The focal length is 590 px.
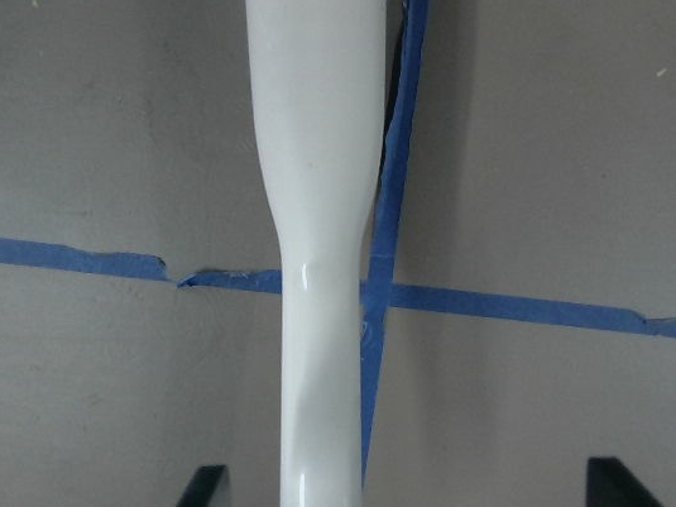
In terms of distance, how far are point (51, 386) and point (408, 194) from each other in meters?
0.166

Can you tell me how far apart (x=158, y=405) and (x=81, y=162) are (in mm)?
102

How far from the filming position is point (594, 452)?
245 mm

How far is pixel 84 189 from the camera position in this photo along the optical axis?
0.739 ft

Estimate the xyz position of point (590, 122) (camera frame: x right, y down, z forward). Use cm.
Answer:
(9.3, -4.8, 21.3)

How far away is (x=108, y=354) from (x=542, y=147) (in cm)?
18.9

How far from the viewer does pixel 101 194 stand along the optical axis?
0.740ft

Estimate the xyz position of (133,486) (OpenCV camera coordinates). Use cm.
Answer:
(-8.9, 10.1, 25.5)

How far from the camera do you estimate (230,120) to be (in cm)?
21.7

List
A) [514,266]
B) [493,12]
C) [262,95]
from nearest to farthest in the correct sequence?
[262,95], [493,12], [514,266]

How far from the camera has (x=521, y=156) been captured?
217 mm

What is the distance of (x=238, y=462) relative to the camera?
0.251 metres

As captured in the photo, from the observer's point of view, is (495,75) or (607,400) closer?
(495,75)

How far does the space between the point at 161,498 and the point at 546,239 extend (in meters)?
0.196

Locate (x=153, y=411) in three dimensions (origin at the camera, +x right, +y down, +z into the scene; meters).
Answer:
(-0.077, 0.066, 0.246)

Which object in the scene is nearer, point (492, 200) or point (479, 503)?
point (492, 200)

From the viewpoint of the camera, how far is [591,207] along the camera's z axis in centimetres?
22.0

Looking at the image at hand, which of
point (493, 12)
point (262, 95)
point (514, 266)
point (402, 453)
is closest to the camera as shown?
point (262, 95)

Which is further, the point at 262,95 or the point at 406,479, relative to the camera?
the point at 406,479

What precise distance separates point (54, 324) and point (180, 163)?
0.276ft

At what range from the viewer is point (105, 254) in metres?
0.231

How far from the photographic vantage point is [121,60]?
0.214 m

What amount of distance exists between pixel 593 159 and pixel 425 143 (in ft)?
0.208
